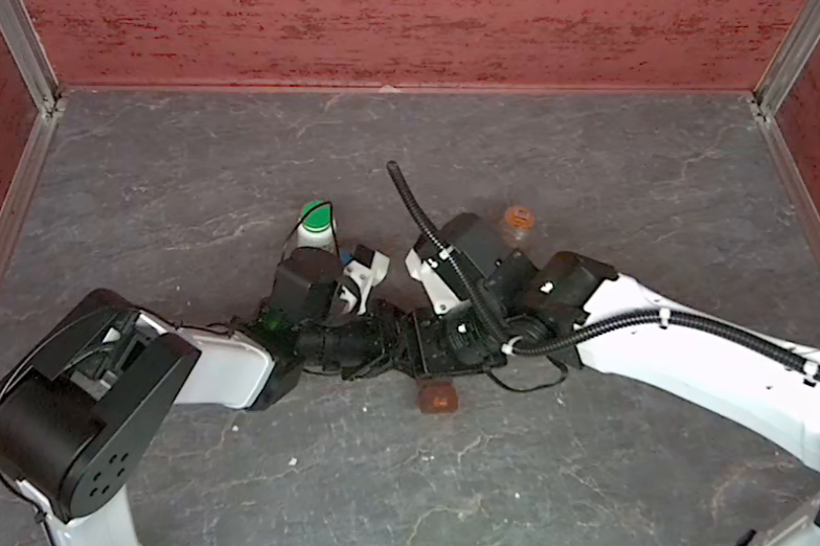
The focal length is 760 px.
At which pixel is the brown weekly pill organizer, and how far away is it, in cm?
(439, 396), 86.5 cm
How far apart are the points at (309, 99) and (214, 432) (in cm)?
55.3
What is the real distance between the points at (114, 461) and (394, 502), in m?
0.44
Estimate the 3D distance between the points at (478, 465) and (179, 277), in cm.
45.7
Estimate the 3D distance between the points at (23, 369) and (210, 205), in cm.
60.0
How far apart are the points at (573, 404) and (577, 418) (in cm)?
1.8
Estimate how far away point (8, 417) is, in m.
0.49
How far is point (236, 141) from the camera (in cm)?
117.7
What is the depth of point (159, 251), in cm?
105.7
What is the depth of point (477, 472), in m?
0.86
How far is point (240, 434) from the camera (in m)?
0.89
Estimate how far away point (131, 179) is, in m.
1.13
